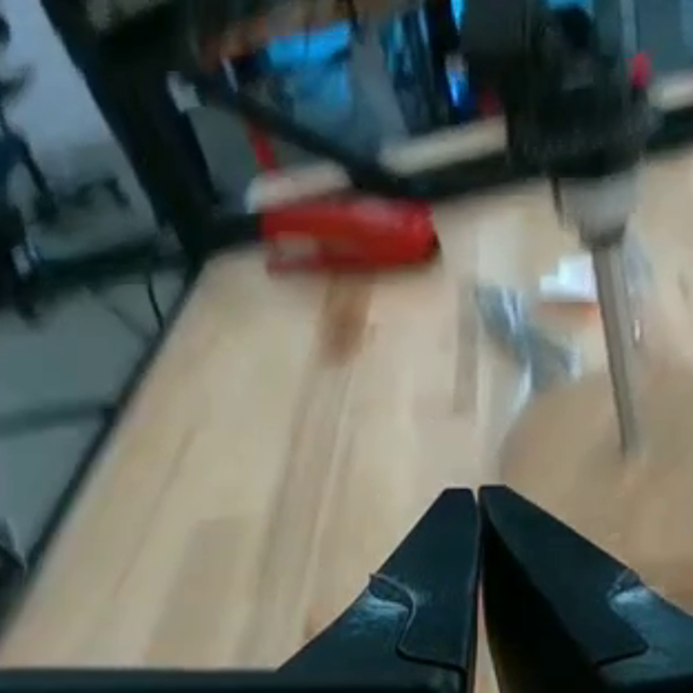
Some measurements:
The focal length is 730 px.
Operator: A bar sliding in from the left side of the image would reach which one last, the red stapler or the disc?
[A] the disc
[B] the red stapler
Robot: [A] the disc
Operator: If the red stapler drifted to the left in the image and the disc didn't move, would the two get closer horizontally?
[A] no
[B] yes
Robot: [A] no
